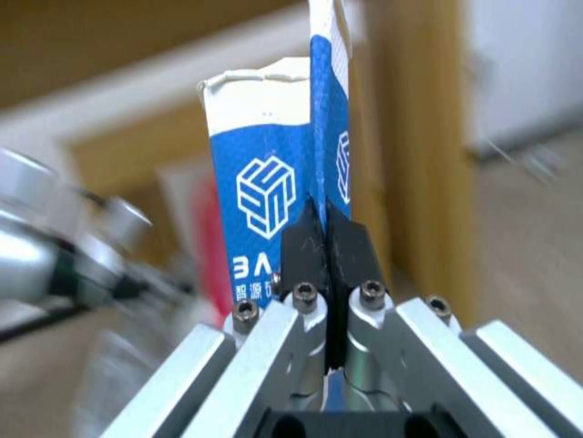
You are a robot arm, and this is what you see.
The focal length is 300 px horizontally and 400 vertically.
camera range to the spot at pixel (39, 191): 0.291 m
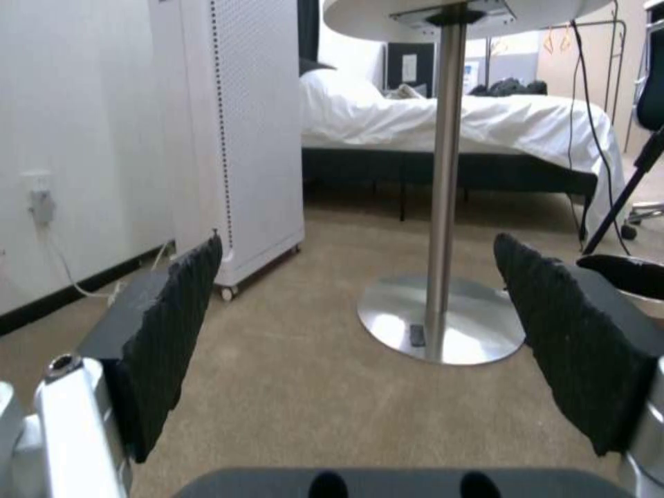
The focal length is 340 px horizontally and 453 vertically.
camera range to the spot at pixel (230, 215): 1.197 m
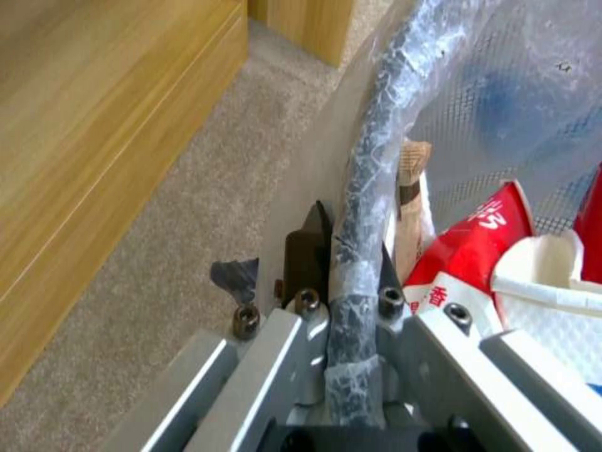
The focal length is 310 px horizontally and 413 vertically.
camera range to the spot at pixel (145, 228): 0.417 m
